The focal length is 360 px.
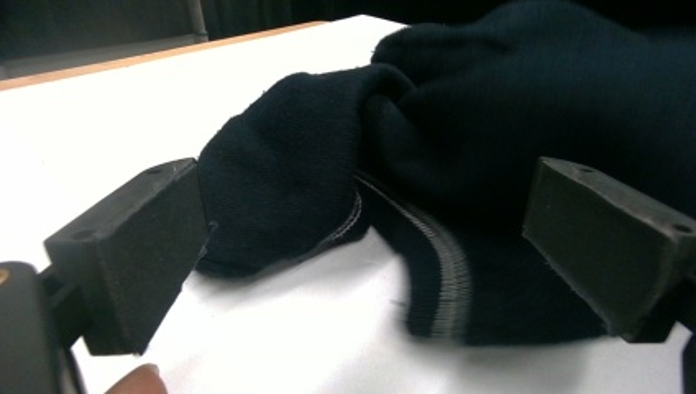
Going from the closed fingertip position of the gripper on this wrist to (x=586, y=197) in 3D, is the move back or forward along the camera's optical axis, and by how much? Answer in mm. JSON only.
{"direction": "back", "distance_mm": 32}

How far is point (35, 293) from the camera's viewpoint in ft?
0.171

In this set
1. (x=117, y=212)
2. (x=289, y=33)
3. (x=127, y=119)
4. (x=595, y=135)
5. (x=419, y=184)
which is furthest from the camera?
(x=289, y=33)

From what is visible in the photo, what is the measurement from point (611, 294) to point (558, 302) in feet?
0.285

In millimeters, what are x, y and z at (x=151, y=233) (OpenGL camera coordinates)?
(-39, -7, -71)

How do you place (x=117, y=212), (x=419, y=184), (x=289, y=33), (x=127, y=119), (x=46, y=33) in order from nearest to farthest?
(x=117, y=212) → (x=419, y=184) → (x=127, y=119) → (x=289, y=33) → (x=46, y=33)

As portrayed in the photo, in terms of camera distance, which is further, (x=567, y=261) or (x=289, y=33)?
(x=289, y=33)

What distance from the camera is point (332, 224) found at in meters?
0.172

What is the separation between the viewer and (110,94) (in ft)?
1.031

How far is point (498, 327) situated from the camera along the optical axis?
0.143 metres

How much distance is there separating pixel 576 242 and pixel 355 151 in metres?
0.105

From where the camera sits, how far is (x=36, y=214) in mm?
184

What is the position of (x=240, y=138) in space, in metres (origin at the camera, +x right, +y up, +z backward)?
(-0.052, 0.028, -0.170)

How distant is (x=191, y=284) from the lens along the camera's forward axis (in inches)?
6.03

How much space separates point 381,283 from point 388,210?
0.142 ft

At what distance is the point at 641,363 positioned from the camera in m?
0.135

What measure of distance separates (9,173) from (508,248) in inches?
11.18

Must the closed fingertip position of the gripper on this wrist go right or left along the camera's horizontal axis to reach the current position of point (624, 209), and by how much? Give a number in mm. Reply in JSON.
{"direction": "right", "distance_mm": 48}

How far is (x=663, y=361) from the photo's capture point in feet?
0.449

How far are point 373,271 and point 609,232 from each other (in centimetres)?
10.6

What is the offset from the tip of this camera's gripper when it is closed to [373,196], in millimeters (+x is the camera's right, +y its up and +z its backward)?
(9, -4, -84)

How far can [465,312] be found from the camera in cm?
14.7

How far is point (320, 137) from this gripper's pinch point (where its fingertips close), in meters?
0.066

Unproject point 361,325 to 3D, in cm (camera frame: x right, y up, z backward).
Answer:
(0.5, -5.1, -14.2)

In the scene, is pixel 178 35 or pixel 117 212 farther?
pixel 178 35

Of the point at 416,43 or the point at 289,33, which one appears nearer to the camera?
the point at 416,43

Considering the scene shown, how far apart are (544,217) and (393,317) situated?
0.255 feet
